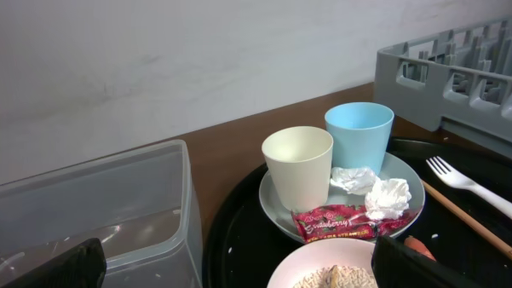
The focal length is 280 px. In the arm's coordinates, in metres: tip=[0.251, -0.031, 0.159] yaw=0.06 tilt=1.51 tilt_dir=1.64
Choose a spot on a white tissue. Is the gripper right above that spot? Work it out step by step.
White tissue: pixel (388, 196)
Spot straight below the gripper: below the image
Offset right in the image ~ 0.138 m
Offset up in the image ~ 0.174 m
Image right, in the arm's axes = (cos(yaw), sin(yaw)) = (cos(0.06), sin(0.06)) = (0.998, 0.060)
Image up, in the arm's axes = (-sin(yaw), cos(yaw)) = (-0.060, 0.998)
Move = offset right * image right + offset up * image up = 0.138 * (0.998, 0.060) + 0.174 * (-0.060, 0.998) = (0.127, 0.182) m
New position = tip + move = (0.251, -0.031) + (0.127, 0.182) = (0.378, 0.151) m
Distance to move = sqrt(0.127**2 + 0.182**2) = 0.222 m
Lined up (within 0.02 m)? 0.222 >= 0.02, so no
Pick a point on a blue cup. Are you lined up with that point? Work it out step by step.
Blue cup: pixel (358, 120)
Spot straight below the gripper: below the image
Offset right in the image ~ 0.137 m
Offset up in the image ~ 0.265 m
Image right, in the arm's axes = (cos(yaw), sin(yaw)) = (cos(0.06), sin(0.06)) = (0.998, 0.060)
Image up, in the arm's axes = (-sin(yaw), cos(yaw)) = (-0.060, 0.998)
Move = offset right * image right + offset up * image up = 0.137 * (0.998, 0.060) + 0.265 * (-0.060, 0.998) = (0.121, 0.273) m
New position = tip + move = (0.251, -0.031) + (0.121, 0.273) = (0.372, 0.242) m
Distance to move = sqrt(0.121**2 + 0.273**2) = 0.299 m
Lined up (within 0.02 m)? 0.299 >= 0.02, so no
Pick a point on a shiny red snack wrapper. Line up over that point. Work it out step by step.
Shiny red snack wrapper: pixel (336, 221)
Spot straight below the gripper: below the image
Offset right in the image ~ 0.073 m
Offset up in the image ~ 0.151 m
Image right, in the arm's axes = (cos(yaw), sin(yaw)) = (cos(0.06), sin(0.06)) = (0.998, 0.060)
Image up, in the arm's axes = (-sin(yaw), cos(yaw)) = (-0.060, 0.998)
Move = offset right * image right + offset up * image up = 0.073 * (0.998, 0.060) + 0.151 * (-0.060, 0.998) = (0.064, 0.155) m
New position = tip + move = (0.251, -0.031) + (0.064, 0.155) = (0.315, 0.124) m
Distance to move = sqrt(0.064**2 + 0.155**2) = 0.168 m
Lined up before the move (within 0.02 m)? 0.168 >= 0.02, so no
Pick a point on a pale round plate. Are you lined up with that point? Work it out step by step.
Pale round plate: pixel (396, 169)
Spot straight below the gripper: below the image
Offset right in the image ~ 0.171 m
Offset up in the image ~ 0.227 m
Image right, in the arm's axes = (cos(yaw), sin(yaw)) = (cos(0.06), sin(0.06)) = (0.998, 0.060)
Image up, in the arm's axes = (-sin(yaw), cos(yaw)) = (-0.060, 0.998)
Move = offset right * image right + offset up * image up = 0.171 * (0.998, 0.060) + 0.227 * (-0.060, 0.998) = (0.157, 0.237) m
New position = tip + move = (0.251, -0.031) + (0.157, 0.237) = (0.408, 0.206) m
Distance to move = sqrt(0.157**2 + 0.237**2) = 0.284 m
Lined up (within 0.02 m)? 0.284 >= 0.02, so no
